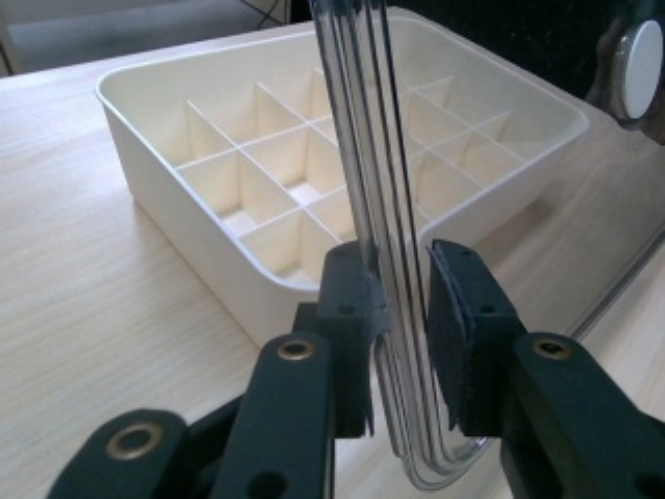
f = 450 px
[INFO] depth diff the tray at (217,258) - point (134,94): -5.8 cm.
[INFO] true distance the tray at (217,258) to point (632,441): 19.9 cm.
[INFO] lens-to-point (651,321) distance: 30.6 cm.
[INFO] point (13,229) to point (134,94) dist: 10.9 cm.
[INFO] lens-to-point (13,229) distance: 28.0 cm.
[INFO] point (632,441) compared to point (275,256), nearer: Point (632,441).
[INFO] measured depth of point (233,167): 28.9 cm.
